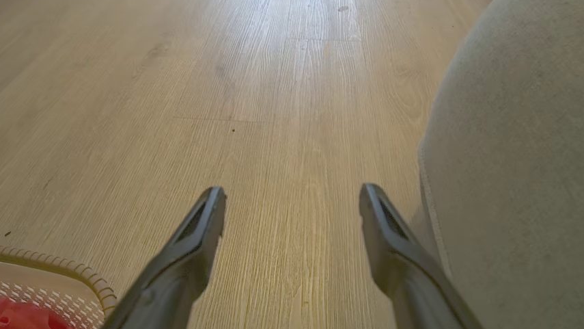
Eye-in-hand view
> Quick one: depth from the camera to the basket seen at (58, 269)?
approx. 27.2 cm
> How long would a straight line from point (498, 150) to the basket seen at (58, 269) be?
approx. 34.1 cm
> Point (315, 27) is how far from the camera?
approx. 82.6 cm
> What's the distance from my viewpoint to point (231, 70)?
approx. 70.1 cm
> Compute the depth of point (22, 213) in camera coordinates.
approx. 47.3 cm
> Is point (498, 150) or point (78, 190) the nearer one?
point (498, 150)
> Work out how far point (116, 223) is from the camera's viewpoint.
approx. 46.5 cm
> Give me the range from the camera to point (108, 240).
approx. 44.8 cm
